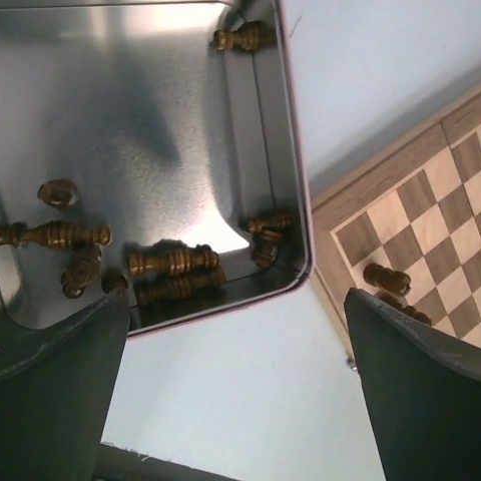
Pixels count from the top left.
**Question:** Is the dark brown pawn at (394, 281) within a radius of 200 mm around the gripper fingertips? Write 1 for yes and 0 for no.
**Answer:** 1

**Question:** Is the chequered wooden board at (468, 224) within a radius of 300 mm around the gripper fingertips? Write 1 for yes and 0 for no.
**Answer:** 1

